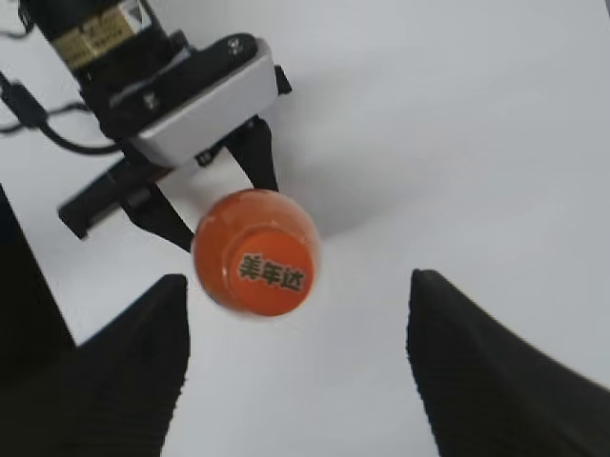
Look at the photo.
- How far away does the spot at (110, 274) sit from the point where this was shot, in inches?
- Roughly 14.9in
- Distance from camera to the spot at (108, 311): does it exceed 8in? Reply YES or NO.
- YES
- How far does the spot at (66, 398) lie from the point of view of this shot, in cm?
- Roughly 6.9cm
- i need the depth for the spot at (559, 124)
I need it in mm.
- Roughly 440mm
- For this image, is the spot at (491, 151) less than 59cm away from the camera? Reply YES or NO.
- YES
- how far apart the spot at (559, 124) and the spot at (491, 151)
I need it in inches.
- Roughly 2.9in
